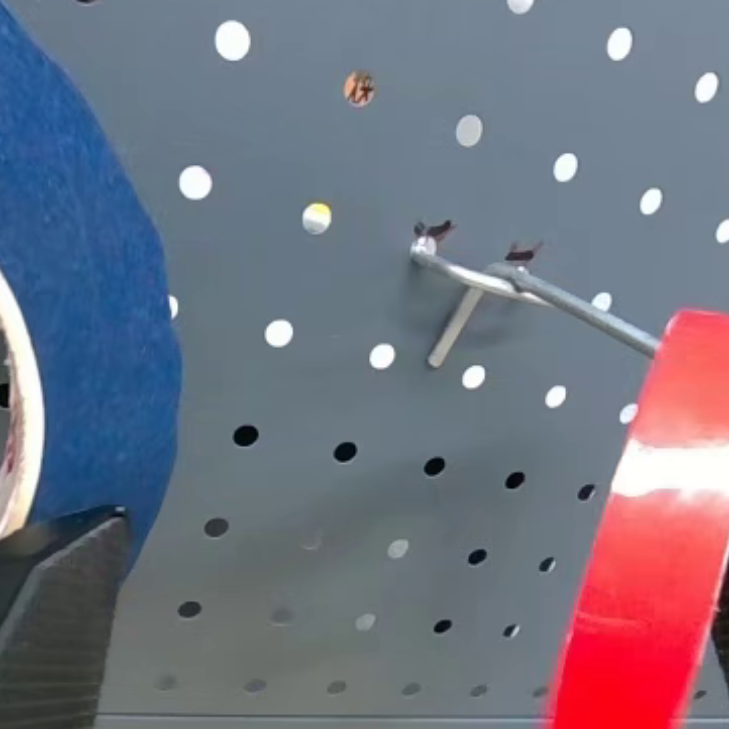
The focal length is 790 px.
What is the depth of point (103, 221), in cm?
10.3
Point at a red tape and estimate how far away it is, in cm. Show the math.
Location: (647, 602)
Edge pixels: (581, 592), (710, 627)
Apparent size = √((710 - 581)² + (627 - 592)²) = 134 px
Real size ≈ 1.4 cm
Depth = focal length · real size / apparent size = 790 · 1.4 / 134 = 8.3 cm
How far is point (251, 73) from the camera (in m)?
0.131
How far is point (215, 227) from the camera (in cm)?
14.1
